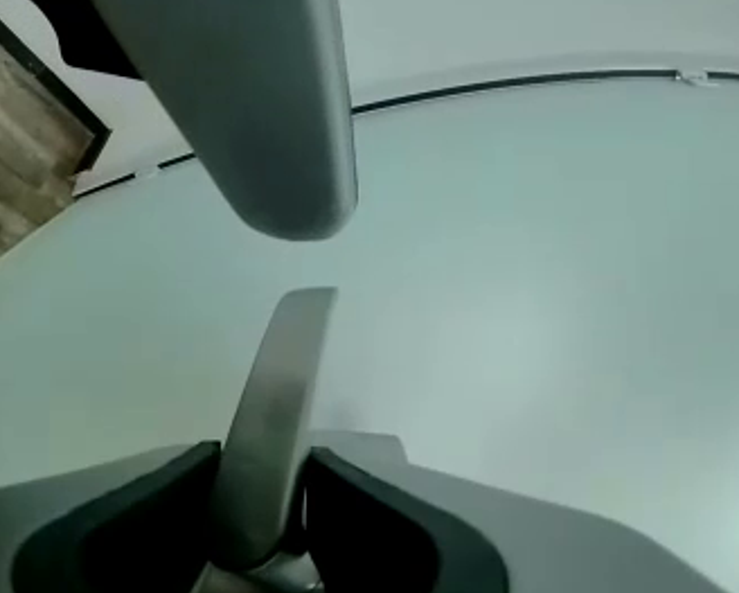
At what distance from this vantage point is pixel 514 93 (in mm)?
629

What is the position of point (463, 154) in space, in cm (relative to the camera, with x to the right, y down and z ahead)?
(17.3, -24.6, 59.3)

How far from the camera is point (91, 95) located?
0.73 metres

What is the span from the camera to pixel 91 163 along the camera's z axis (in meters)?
0.79

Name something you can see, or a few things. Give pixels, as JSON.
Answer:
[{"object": "pale pane", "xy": [627, 303]}, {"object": "thin flat metal strip", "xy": [285, 370]}]

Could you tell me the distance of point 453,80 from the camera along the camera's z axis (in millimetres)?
638

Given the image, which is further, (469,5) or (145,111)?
(145,111)

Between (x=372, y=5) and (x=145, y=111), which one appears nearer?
(x=372, y=5)

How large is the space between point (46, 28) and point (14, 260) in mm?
664

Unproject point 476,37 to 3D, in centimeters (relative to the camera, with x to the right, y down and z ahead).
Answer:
(23.8, -49.5, 58.9)

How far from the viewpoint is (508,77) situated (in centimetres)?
62.4

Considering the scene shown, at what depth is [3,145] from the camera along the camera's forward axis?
0.53 m

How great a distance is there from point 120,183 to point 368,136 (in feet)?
2.15

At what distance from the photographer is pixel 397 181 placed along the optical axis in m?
0.58

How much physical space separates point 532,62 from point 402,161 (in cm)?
35.3

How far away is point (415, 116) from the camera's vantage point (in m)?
0.65

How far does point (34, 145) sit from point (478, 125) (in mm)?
1171
